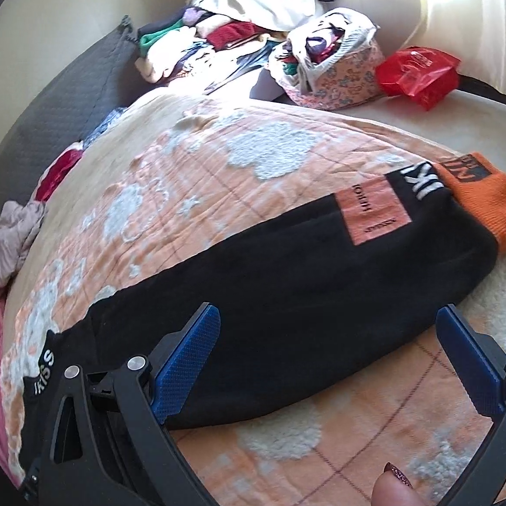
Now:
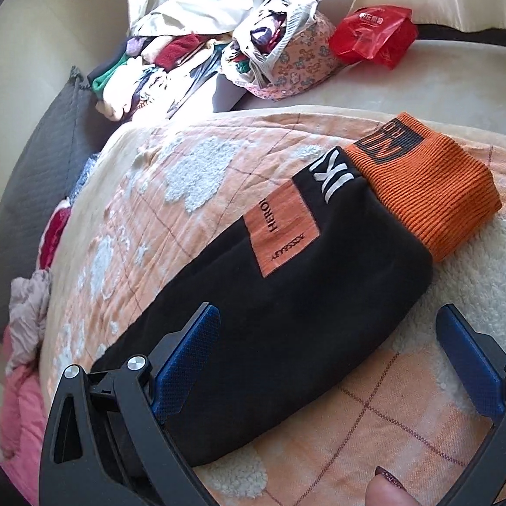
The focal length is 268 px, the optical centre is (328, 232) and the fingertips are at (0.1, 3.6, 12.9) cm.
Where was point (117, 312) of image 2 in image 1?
[143, 256]
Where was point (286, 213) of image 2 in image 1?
[379, 200]
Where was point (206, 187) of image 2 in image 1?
[283, 162]
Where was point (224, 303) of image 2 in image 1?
[310, 261]
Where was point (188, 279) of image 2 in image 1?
[262, 236]
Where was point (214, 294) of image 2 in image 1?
[297, 252]
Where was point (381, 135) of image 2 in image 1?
[459, 163]
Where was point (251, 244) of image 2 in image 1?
[342, 217]
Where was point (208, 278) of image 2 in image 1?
[290, 238]
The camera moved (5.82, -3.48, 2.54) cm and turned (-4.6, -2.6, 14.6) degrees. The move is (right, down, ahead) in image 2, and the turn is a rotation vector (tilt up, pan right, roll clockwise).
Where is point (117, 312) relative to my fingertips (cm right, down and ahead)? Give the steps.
Match in image 1: (143, 256)
Lens distortion: too large to triangulate
Depth ≈ 21.8 cm
Right of the camera ≈ -23.2 cm
Down from the camera ≈ 8.9 cm
Offset = (right, down, depth) - fingertips = (-23.2, 8.9, 21.8) - (0.1, 3.6, 12.9) = (-23.3, 5.3, 8.9) cm
Would the fingertips close on that exact spot? no
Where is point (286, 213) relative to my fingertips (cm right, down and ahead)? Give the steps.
Match in image 1: (379, 200)
Lens distortion: small
With the camera's turn undone = (379, 200) rotated by (4.6, 2.6, -14.6) degrees = (380, 164)
Shift in x = 380 - 286 = 94 px
Pixels from centre = 380 - 328 = 52 px
Depth = (focal length · move right - pixels from centre · move ahead) / shift = (268 · 5.82 - 52 · 2.54) / 94 = (1559.76 - 132.08) / 94 = 1427.68 / 94 = 15.2 cm
Right of the camera = (x - centre x) · depth / focal length = (286 - 328) · 15.2 / 268 = -2.4 cm
Down from the camera = (y - centre y) · depth / focal length = (213 - 232) · 15.2 / 268 = -1.1 cm
Offset = (right, down, depth) - fingertips = (-2.4, -1.1, 15.2) - (0.1, 3.6, 12.9) = (-2.5, -4.7, 2.3) cm
Would the fingertips close on that exact spot? no
